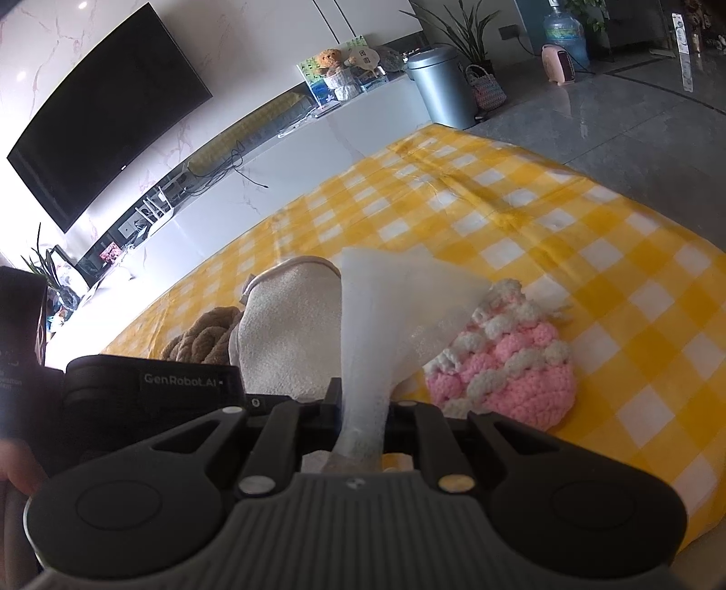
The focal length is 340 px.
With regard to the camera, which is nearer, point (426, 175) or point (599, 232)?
point (599, 232)

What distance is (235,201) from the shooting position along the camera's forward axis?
59.67 inches

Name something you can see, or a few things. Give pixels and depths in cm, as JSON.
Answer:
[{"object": "low white counter", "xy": [295, 150], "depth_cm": 145.5}, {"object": "mitt", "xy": [291, 327], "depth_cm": 23.3}, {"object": "silver bin", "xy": [440, 86], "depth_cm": 123.6}, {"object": "white foam sheet", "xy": [377, 309], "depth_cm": 12.9}]

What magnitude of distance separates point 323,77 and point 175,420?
5.747 ft

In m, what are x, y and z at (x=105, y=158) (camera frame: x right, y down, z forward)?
(-1.302, -0.752, 1.261)

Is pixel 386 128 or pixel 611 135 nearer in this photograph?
pixel 611 135

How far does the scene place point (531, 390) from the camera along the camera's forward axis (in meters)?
0.147

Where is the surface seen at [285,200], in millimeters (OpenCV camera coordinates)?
(-362, -512, 1584)

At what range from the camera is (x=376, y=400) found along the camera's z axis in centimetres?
9.9

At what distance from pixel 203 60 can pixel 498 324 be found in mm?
1817

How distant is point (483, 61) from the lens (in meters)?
1.361

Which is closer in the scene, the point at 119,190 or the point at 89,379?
the point at 89,379

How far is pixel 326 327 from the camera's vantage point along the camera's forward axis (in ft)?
0.747

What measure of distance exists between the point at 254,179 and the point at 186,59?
727mm

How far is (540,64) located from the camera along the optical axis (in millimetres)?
1544

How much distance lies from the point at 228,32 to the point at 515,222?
1.737m

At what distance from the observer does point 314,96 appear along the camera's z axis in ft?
5.055

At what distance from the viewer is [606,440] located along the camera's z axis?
0.435ft
